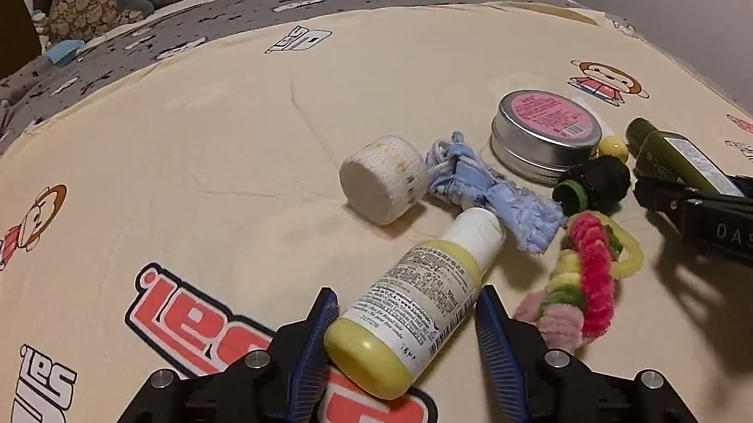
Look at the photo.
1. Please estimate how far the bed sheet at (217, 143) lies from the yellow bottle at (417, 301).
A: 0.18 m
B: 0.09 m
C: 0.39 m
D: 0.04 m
A
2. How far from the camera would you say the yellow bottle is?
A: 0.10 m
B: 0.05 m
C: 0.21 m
A
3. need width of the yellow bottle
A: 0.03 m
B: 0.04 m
A
